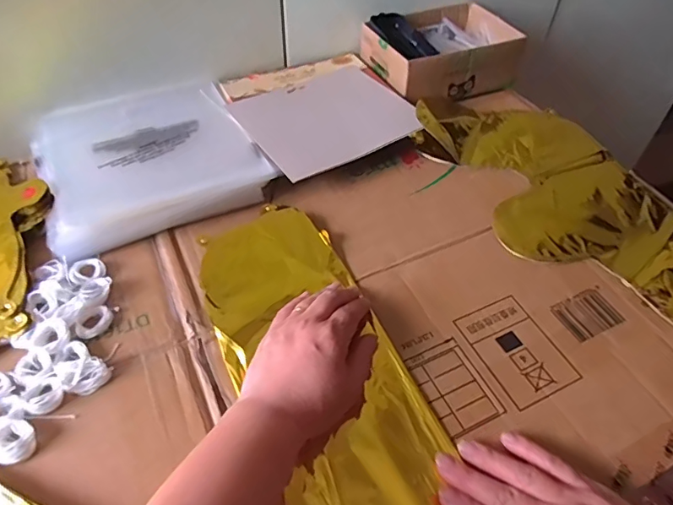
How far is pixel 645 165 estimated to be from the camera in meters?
1.752

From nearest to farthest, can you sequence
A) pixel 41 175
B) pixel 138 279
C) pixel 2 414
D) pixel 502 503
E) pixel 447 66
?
1. pixel 502 503
2. pixel 2 414
3. pixel 138 279
4. pixel 41 175
5. pixel 447 66

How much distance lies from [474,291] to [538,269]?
0.073 m

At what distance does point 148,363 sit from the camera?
395 mm

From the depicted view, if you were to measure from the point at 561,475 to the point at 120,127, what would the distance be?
555 mm

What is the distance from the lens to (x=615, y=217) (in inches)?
20.02

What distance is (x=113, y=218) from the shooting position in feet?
1.540

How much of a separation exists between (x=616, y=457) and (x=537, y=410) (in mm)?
60

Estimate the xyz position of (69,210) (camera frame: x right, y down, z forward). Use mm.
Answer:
(-256, -40, 466)

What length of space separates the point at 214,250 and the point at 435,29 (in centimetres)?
48.3

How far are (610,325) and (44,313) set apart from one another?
0.491 meters

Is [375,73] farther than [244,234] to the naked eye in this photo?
Yes

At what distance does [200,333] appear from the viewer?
0.415m

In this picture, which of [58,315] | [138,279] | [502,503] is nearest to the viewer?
[502,503]

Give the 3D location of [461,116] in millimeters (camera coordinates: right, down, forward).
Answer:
(164, -179, 639)

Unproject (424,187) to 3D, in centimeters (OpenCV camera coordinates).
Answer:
(9.9, -7.4, 55.2)

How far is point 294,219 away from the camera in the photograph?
497mm

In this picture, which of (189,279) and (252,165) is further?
(252,165)

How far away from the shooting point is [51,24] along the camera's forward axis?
2.096ft

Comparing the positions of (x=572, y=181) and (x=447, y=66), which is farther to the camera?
(x=447, y=66)

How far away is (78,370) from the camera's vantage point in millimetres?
372

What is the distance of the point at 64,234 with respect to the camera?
44.8 cm

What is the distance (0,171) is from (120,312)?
0.263 m
